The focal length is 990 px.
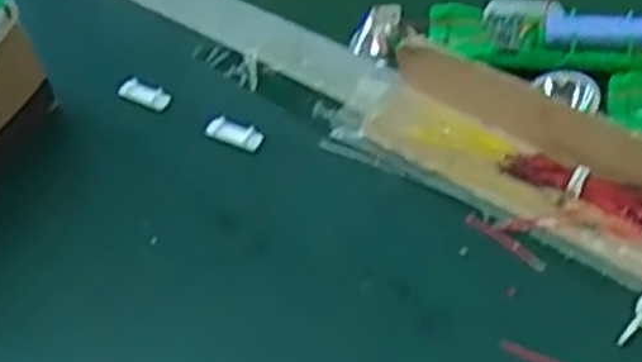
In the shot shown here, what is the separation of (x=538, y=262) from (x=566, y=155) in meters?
0.068

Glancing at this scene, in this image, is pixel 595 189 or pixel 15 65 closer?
pixel 595 189

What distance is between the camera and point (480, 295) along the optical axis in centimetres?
51.1

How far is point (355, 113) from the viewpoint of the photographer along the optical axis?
0.622 m

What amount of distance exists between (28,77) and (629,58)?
38.4 cm

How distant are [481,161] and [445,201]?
1.44 inches

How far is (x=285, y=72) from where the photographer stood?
661mm

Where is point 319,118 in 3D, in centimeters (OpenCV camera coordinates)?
(-0.1, -4.0, 62.4)

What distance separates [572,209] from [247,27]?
0.910 ft

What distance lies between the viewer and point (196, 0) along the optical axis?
2.302 feet

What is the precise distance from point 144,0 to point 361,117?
0.612ft

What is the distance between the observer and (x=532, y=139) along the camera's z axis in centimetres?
56.2

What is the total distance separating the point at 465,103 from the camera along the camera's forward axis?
59.2cm

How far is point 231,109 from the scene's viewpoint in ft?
2.114

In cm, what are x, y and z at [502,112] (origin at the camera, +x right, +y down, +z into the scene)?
(10.7, -4.1, 57.6)

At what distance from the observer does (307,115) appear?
62.9 cm

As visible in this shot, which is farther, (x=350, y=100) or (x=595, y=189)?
(x=350, y=100)

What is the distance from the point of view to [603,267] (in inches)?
20.33

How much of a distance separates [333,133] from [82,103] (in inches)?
7.02

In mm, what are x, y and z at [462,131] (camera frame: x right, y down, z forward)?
(85, -30, 589)
